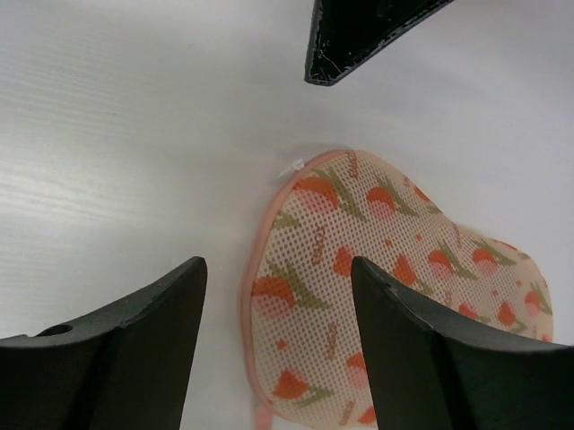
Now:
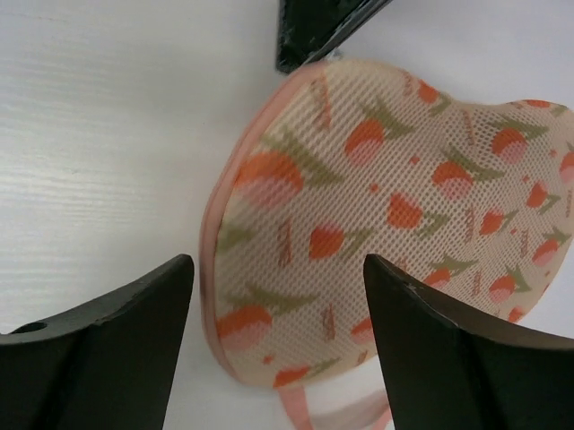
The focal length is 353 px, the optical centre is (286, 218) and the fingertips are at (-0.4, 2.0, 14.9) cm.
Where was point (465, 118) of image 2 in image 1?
[455, 228]
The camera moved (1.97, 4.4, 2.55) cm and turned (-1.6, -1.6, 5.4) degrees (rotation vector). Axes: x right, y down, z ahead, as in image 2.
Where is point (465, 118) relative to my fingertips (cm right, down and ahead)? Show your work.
Match in image 1: (455, 228)
Lens distortion: small
With the camera's turn undone = (455, 228) rotated by (1.6, 1.6, -5.4) degrees = (467, 202)
Shift in y = 202 - 118 = 84 px
Pixels from centre = 202 - 218 = -16 px
Depth = (focal length * move down - pixels from centre * move ahead) / shift = (353 * 4.4 - (-16) * 2.55) / 84 = (1553.2 - (-40.8)) / 84 = 1594 / 84 = 19.0 cm
Right of the camera = (x - centre x) * depth / focal length = (465 - 286) * 19.0 / 353 = 9.6 cm
Down from the camera = (y - centre y) * depth / focal length = (118 - 218) * 19.0 / 353 = -5.4 cm
From the fingertips = (right, down, depth) - fingertips = (9.6, -5.4, 19.0) - (-0.4, 2.0, 14.9) = (10.0, -7.4, 4.1) cm
Between the fingers? no
